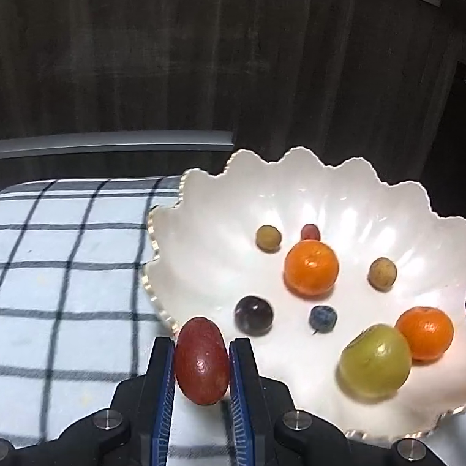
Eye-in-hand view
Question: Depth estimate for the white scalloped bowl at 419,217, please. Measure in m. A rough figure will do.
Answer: It's about 0.32 m away.

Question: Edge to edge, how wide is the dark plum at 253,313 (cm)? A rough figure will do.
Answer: 3 cm

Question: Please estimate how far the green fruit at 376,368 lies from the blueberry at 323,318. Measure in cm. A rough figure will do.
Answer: About 7 cm apart.

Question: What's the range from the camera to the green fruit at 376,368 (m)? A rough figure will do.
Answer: Around 0.21 m.

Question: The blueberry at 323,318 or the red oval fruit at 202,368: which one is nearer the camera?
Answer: The red oval fruit.

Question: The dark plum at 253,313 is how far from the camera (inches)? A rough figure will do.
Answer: Estimated at 10 in.

